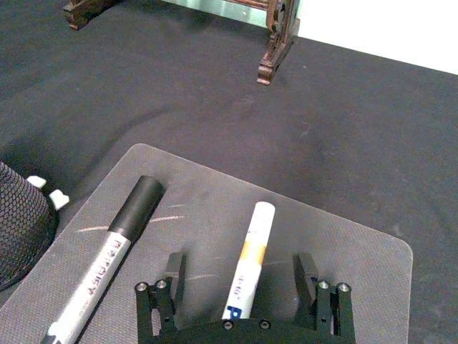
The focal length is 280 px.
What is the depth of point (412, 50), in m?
0.291
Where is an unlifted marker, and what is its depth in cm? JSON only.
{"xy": [252, 240], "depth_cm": 18.1}
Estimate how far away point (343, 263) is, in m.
0.186
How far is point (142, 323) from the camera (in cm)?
12.1
